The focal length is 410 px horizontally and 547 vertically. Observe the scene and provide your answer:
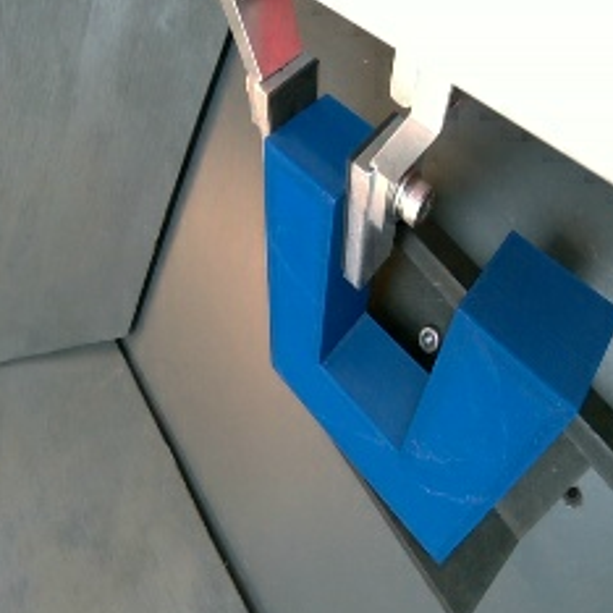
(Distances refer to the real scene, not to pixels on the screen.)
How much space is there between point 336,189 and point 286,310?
57 mm

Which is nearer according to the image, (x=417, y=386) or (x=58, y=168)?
(x=417, y=386)

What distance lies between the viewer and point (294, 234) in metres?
0.14

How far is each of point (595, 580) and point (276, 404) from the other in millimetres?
176

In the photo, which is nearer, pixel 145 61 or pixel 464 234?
pixel 464 234

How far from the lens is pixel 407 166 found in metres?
0.10

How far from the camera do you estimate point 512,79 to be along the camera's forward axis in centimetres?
6.5

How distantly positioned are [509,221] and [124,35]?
9.71 inches

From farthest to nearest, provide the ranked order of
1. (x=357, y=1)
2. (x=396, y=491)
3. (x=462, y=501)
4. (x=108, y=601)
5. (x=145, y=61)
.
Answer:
(x=108, y=601) → (x=145, y=61) → (x=396, y=491) → (x=462, y=501) → (x=357, y=1)

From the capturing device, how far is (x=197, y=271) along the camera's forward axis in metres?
0.31

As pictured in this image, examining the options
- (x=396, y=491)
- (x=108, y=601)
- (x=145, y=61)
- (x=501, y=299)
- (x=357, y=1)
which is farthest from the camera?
(x=108, y=601)

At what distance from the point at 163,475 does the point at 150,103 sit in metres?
0.21

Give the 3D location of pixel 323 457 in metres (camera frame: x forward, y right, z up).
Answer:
(0.248, 0.010, -0.069)

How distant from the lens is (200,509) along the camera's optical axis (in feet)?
1.05

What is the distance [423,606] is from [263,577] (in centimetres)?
11.7

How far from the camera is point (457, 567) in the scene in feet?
0.57

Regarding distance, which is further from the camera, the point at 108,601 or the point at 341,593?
the point at 108,601

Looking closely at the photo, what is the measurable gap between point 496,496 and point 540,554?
0.09 m

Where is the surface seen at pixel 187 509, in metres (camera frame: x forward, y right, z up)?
(0.313, -0.092, -0.117)

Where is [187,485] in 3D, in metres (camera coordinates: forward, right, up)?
(0.322, -0.095, -0.107)

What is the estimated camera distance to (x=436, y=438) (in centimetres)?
13.2

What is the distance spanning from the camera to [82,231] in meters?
0.31

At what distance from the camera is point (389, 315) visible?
8.31 inches
